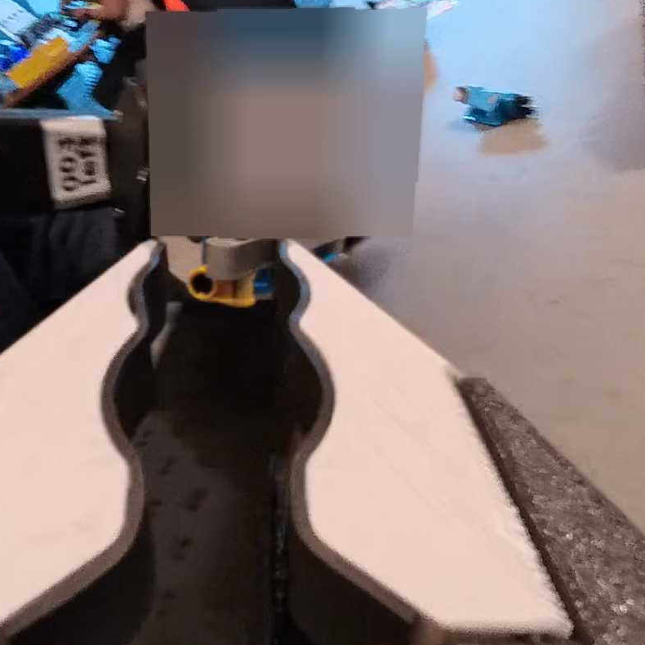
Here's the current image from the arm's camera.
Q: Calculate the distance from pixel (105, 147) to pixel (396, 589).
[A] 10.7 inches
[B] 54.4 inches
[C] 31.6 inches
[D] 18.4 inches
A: A
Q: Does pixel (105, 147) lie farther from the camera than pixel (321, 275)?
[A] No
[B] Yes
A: B
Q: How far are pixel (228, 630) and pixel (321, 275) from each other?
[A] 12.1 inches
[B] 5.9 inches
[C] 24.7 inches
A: B
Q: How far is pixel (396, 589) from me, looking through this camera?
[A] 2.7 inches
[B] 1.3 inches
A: A
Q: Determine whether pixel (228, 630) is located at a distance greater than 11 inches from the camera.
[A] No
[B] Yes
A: A
